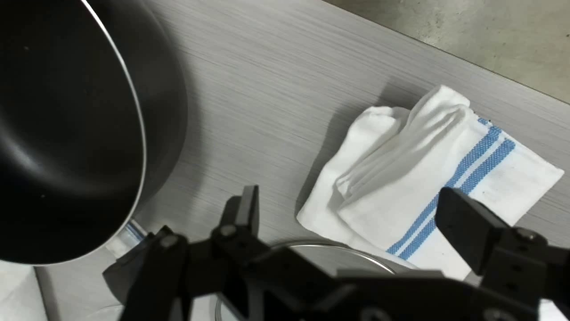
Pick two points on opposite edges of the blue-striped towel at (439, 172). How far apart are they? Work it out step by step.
Actual size ≈ 14.5 cm
Endpoints: (382, 250), (480, 118)
Size in pixels = √((480 − 382)² + (250 − 118)²) = 164 px
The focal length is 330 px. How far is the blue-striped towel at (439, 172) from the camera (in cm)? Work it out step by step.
Depth = focal length × actual size / size in pixels = 330 × 14.5 / 164 = 29.2 cm
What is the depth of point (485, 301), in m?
0.08
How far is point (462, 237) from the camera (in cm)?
13.8
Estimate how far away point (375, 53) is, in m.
0.27
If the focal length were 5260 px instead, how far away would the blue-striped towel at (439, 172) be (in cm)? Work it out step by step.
Depth = focal length × actual size / size in pixels = 5260 × 14.5 / 164 = 465.1 cm
